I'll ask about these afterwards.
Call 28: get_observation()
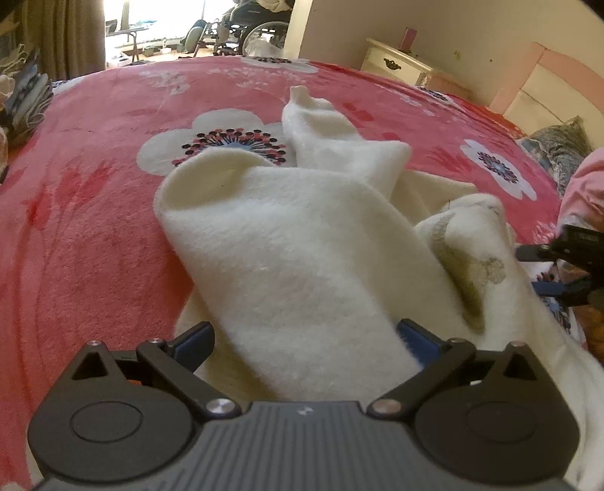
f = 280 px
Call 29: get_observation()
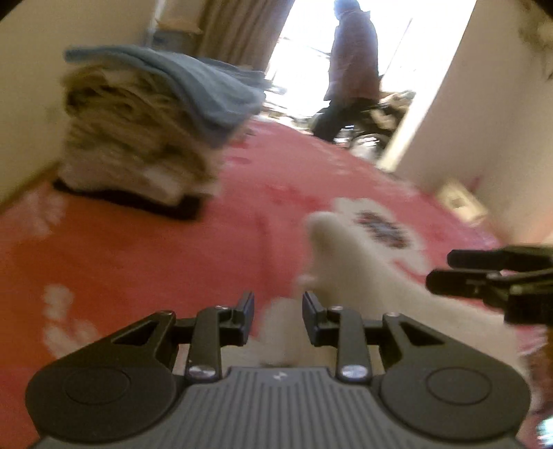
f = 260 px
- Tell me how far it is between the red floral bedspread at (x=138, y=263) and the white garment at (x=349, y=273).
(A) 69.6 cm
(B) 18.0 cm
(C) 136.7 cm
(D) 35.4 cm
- B
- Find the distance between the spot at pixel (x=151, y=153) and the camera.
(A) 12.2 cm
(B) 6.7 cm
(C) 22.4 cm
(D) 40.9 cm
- C
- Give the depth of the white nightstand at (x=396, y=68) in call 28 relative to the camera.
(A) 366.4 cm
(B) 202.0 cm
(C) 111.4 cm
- C
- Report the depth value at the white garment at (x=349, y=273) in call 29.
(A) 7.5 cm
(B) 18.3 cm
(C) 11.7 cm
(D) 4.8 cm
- B
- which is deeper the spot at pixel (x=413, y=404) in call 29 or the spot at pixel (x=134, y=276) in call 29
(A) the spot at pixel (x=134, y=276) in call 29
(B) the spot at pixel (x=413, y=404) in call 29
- A
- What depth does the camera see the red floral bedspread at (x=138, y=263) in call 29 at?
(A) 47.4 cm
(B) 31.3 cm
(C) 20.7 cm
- C
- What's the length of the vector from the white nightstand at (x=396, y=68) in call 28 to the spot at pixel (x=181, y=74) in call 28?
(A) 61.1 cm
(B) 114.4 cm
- B
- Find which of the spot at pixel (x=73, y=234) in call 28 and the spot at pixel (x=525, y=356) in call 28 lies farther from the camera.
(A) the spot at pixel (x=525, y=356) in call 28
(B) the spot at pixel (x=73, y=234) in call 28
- B
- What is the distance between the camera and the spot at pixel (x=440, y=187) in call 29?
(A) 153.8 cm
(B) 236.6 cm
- A
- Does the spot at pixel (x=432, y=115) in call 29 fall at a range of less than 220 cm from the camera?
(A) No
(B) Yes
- B
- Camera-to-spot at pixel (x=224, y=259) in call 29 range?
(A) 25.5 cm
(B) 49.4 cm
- A
